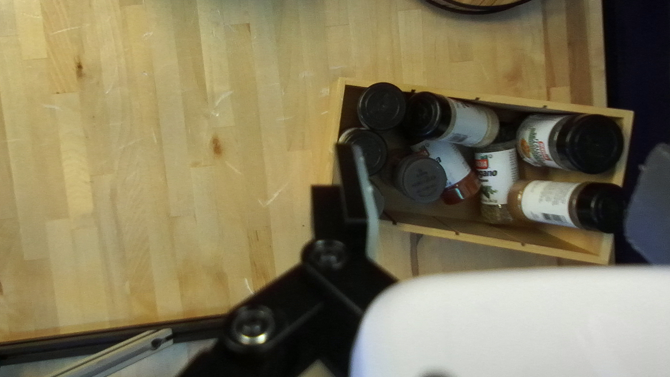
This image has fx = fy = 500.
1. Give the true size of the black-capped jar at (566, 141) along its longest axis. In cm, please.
approximately 10.0 cm
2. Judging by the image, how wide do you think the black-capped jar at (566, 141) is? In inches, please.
approximately 2.0 in
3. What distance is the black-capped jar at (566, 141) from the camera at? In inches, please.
approximately 17.9 in
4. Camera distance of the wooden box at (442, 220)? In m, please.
approximately 0.555 m
